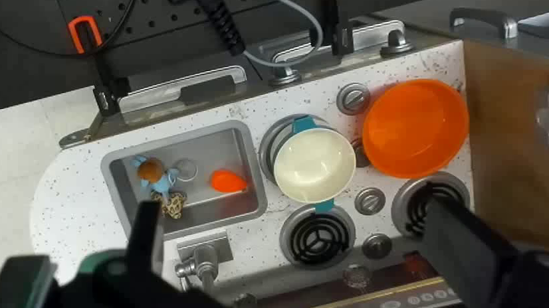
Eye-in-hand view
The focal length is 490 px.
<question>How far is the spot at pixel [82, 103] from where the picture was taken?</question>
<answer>approximately 135.2 cm</answer>
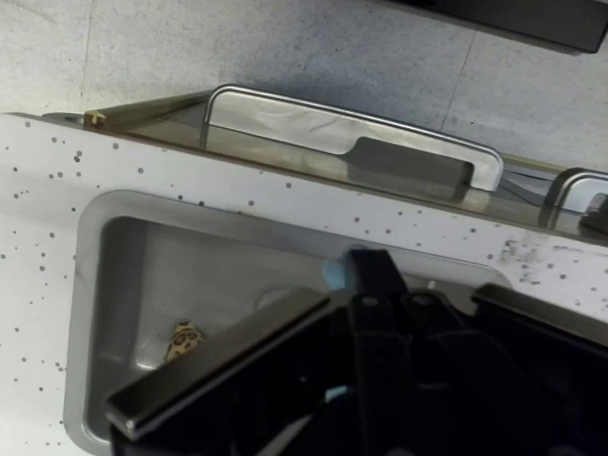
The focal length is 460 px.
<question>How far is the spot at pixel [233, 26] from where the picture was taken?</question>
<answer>approximately 75.1 cm</answer>
